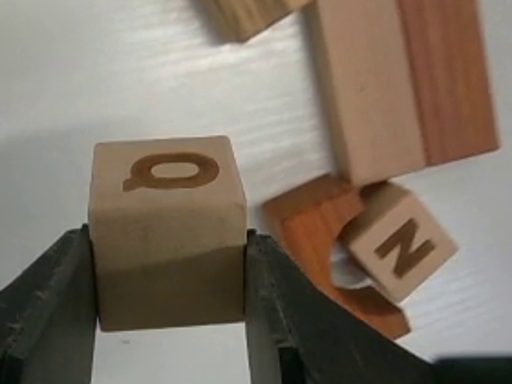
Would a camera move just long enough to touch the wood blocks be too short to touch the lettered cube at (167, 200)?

no

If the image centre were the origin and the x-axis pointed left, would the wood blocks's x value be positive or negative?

negative

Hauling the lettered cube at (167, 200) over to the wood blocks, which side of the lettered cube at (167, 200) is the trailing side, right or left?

left

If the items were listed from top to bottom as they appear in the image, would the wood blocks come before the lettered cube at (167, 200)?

yes

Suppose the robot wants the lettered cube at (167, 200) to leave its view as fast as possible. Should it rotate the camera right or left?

right

